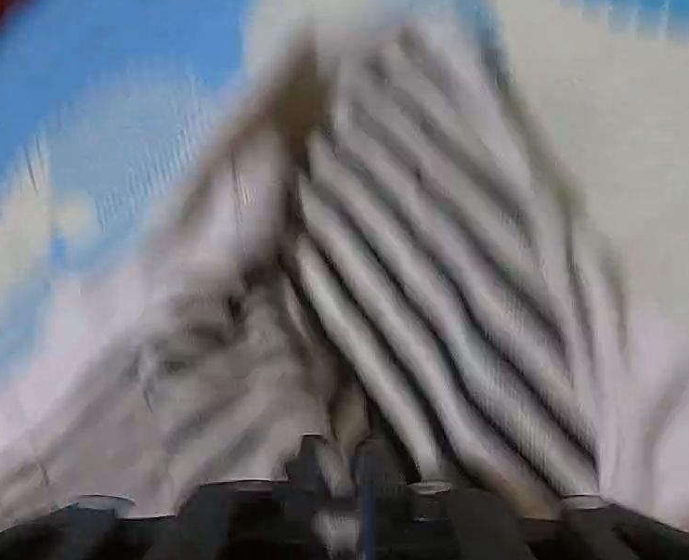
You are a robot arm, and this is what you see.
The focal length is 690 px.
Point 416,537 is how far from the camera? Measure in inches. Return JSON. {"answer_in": 3.6}
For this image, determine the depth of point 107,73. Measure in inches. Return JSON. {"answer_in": 18.9}
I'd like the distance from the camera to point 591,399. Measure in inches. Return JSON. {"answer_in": 7.5}
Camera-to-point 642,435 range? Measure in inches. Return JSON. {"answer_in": 7.2}
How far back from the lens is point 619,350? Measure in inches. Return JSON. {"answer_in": 7.7}
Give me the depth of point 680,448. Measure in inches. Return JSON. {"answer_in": 6.9}
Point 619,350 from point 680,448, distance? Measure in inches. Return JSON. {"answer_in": 1.4}
